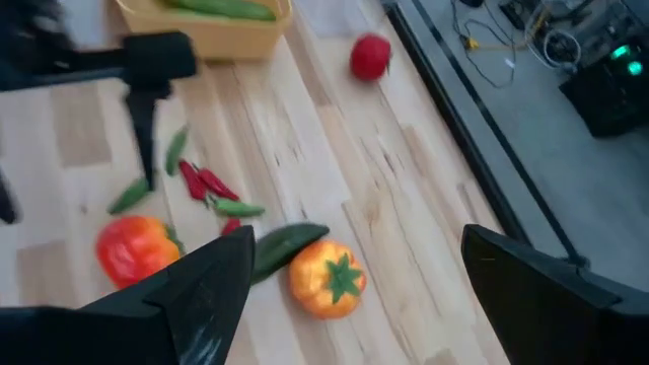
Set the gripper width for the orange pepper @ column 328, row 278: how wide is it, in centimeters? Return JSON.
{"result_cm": 7.3}

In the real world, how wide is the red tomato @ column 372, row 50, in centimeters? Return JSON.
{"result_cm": 5.9}

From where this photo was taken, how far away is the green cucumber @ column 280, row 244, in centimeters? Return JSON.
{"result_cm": 36.1}

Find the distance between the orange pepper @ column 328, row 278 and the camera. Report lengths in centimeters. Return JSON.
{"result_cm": 32.8}

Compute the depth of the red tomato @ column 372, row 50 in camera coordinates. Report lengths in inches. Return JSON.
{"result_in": 19.3}

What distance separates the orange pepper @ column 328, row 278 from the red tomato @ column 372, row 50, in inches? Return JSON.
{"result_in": 13.5}

